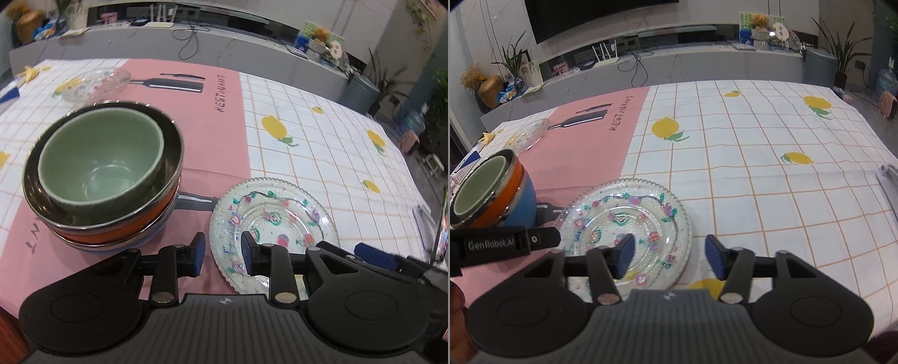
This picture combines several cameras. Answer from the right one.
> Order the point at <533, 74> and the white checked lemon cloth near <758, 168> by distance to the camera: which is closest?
The white checked lemon cloth near <758, 168>
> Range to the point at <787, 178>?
Roughly 23.3 cm
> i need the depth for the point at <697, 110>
Roughly 37.3 cm
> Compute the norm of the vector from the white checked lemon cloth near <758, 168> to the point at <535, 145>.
Roughly 44.5 cm
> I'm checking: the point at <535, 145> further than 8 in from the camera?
Yep
